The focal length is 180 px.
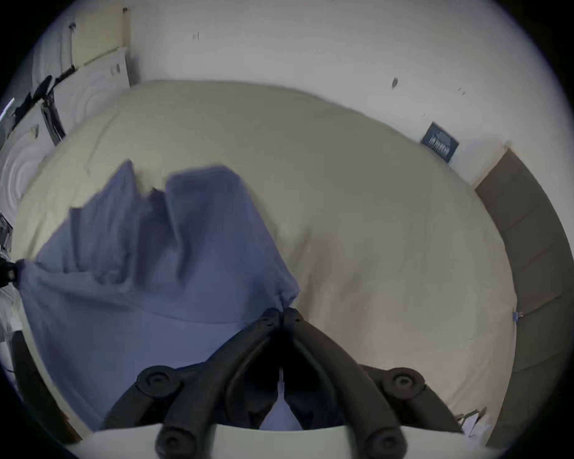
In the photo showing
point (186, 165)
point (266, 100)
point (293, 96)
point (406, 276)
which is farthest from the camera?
point (293, 96)

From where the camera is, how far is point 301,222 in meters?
0.21

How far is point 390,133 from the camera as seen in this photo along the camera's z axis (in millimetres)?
493

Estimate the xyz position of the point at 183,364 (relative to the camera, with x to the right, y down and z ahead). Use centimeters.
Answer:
(-11.0, 14.2, 12.8)

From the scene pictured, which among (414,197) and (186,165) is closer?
(186,165)

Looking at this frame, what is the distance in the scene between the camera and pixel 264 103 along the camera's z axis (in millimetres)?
418

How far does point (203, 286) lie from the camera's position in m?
0.17

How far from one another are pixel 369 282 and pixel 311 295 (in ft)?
0.24

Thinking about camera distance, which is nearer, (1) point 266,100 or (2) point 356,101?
(1) point 266,100

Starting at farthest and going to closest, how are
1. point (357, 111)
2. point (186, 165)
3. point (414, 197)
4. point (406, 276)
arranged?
1. point (357, 111)
2. point (414, 197)
3. point (186, 165)
4. point (406, 276)

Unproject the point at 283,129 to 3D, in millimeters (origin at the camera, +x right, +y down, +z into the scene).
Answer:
(-6, -213, 337)

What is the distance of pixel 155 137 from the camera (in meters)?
0.27

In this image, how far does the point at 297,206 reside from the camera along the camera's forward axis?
227mm

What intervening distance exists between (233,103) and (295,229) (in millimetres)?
424

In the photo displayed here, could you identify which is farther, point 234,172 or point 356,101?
point 356,101

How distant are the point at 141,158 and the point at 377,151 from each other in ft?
1.66

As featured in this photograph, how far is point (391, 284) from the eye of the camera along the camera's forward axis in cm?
18.9

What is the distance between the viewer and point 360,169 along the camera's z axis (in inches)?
11.99

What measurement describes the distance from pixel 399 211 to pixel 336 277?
0.18 meters

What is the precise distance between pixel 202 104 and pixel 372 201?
494mm

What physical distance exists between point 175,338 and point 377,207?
0.33m

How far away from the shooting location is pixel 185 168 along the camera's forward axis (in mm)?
231

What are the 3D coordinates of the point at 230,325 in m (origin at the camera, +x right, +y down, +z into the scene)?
(-0.056, 0.096, 0.154)
